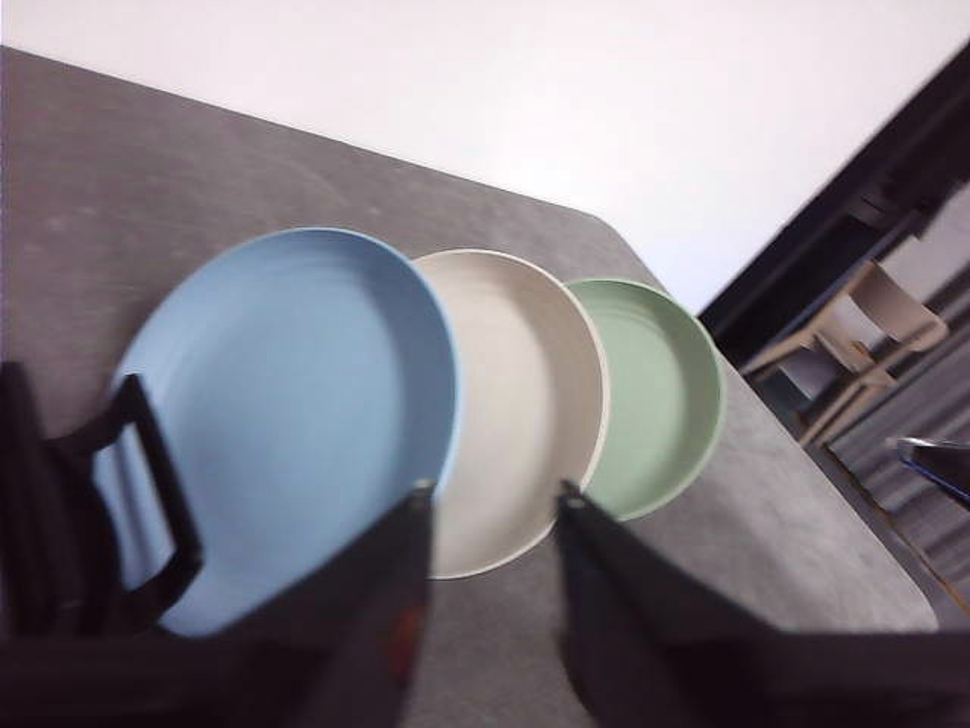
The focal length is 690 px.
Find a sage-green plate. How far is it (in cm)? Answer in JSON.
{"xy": [661, 355], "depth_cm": 53.9}
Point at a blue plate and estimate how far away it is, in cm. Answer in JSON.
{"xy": [297, 364], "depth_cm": 35.6}
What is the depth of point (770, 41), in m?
0.943
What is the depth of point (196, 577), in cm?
29.1
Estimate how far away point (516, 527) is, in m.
0.375
